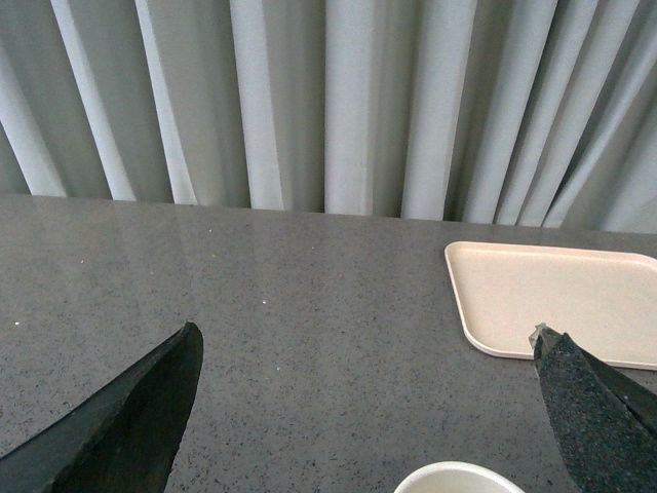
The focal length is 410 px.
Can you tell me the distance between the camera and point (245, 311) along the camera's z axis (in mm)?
472

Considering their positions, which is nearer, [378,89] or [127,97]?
[378,89]

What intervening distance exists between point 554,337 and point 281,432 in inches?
11.47

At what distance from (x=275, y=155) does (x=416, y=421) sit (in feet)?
1.45

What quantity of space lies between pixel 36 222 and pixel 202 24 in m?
0.41

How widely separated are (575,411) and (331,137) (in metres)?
0.58

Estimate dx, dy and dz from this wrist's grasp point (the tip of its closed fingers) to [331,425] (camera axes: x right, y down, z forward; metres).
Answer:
(-0.006, 0.124, 0.243)

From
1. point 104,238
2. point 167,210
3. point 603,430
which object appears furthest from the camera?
point 167,210

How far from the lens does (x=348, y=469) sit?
312mm

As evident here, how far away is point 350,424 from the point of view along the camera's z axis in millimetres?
346

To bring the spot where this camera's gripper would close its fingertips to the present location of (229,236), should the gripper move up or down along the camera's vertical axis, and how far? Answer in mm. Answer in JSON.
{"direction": "up", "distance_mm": 46}

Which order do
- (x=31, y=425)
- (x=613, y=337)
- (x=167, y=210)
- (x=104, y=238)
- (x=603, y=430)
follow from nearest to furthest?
(x=603, y=430) → (x=31, y=425) → (x=613, y=337) → (x=104, y=238) → (x=167, y=210)

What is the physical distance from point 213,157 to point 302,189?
0.16m

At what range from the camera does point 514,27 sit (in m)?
0.52

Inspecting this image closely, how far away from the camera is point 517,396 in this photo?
37.4cm

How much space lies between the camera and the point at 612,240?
63.7cm

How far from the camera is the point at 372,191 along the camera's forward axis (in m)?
0.68

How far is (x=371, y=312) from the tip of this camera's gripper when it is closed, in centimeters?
37.7

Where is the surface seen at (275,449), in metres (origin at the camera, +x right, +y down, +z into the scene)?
(-0.042, 0.157, 0.325)

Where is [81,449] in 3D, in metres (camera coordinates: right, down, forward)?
(-0.037, 0.030, 0.061)

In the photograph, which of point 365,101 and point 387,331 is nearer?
point 387,331

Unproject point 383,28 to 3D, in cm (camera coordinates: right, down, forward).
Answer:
(7.2, -29.2, 53.0)

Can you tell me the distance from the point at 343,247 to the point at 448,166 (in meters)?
0.21

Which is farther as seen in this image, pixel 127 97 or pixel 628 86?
pixel 127 97

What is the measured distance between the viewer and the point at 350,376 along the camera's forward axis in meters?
0.39

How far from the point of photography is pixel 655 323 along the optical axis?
1.527 feet

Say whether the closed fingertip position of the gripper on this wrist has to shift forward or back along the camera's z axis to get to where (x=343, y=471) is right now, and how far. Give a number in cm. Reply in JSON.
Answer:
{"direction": "forward", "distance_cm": 20.9}
